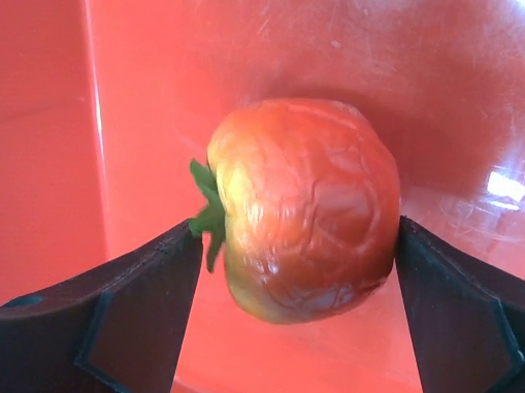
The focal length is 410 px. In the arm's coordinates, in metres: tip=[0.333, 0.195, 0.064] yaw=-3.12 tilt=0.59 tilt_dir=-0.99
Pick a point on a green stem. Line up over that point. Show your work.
Green stem: at (210, 221)
Going straight down, the gripper lands at: (297, 226)
Offset right in the image: about -0.023 m
Offset up in the image: about 0.008 m
Image right, in the arm's axes = (cos(yaw), sin(yaw)) = (cos(-3.12), sin(-3.12)) = (-1.000, -0.022)
Image up, in the arm's axes = (-sin(yaw), cos(yaw)) = (0.022, -1.000)
Move = offset right * image right + offset up * image up = -0.023 * (-1.000, -0.022) + 0.008 * (0.022, -1.000) = (0.023, -0.007) m
Goal = tip + move = (0.333, 0.195) + (0.023, -0.007) = (0.356, 0.188) m
Distance to move = sqrt(0.023^2 + (-0.007)^2) = 0.024 m
Lined up already (within 0.02 m)? 0.024 >= 0.02, so no
